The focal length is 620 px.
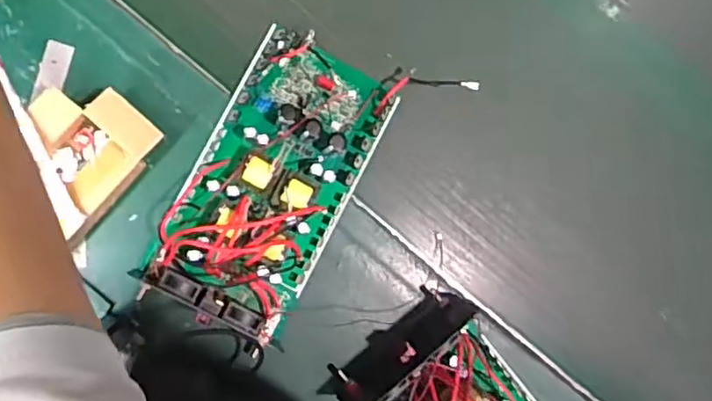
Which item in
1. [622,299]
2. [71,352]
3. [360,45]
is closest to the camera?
[71,352]

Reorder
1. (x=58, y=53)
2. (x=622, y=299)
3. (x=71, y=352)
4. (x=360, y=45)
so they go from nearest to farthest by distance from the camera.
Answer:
(x=71, y=352) → (x=58, y=53) → (x=360, y=45) → (x=622, y=299)

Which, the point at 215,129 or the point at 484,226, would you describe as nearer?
the point at 215,129

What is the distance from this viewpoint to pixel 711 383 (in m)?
0.89

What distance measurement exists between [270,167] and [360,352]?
0.25 meters

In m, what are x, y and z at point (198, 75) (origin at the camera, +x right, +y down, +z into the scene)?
(-0.189, -0.150, 0.731)

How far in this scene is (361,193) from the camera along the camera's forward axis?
0.78 meters

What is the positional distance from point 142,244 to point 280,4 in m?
0.34

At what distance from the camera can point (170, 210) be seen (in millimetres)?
700

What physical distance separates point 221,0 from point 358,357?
470 millimetres

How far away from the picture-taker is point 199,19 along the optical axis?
744 millimetres

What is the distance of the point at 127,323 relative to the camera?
2.313 feet

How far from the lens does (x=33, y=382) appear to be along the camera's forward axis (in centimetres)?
22.1

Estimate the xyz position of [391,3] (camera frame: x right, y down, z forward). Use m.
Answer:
(0.044, -0.248, 0.787)

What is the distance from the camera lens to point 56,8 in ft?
2.31

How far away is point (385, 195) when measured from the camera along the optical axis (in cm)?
79.3

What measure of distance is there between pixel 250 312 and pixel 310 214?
13.4 cm

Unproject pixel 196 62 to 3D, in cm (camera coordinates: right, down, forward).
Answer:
(-19.3, -16.7, 73.9)

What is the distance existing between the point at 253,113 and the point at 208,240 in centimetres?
16.1

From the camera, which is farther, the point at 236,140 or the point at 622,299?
the point at 622,299

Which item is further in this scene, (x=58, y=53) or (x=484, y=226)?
(x=484, y=226)

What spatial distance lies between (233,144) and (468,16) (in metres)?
0.34

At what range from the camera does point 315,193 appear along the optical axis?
2.405ft
